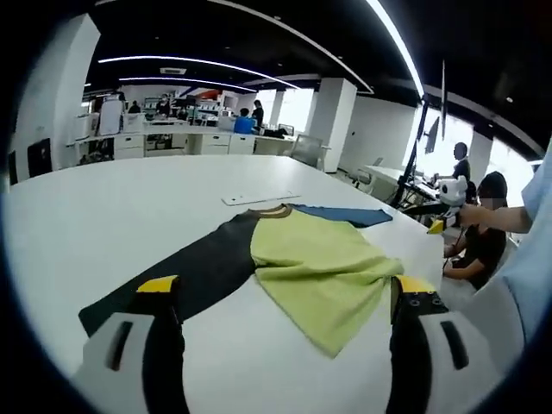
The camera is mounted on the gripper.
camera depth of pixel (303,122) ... 541.8 centimeters
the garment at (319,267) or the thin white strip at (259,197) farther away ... The thin white strip
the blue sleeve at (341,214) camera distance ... 58.5 centimeters
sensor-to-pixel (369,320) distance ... 22.8 centimeters
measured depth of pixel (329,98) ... 381.3 centimeters
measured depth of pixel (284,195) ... 63.0 centimeters
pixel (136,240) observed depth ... 26.4 centimeters
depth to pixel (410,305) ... 6.5 centimeters
